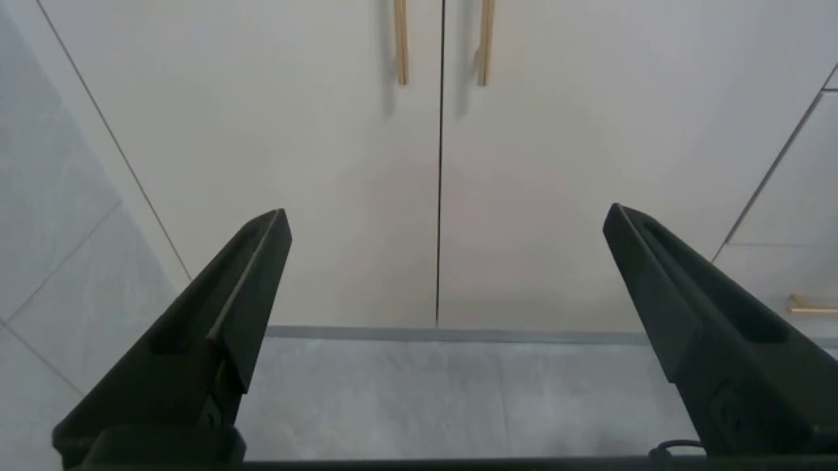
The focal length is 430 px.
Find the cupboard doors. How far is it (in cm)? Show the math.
Position in the image: (524, 169)
Edges: (443, 166), (767, 166)
Apparent size = 767 - 443 = 324 px
Real size: about 40.0 cm
Depth = focal length * real size / apparent size = 430 * 40.0 / 324 = 53.1 cm
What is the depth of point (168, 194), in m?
0.55
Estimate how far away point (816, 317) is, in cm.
70.8
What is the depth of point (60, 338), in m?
0.48
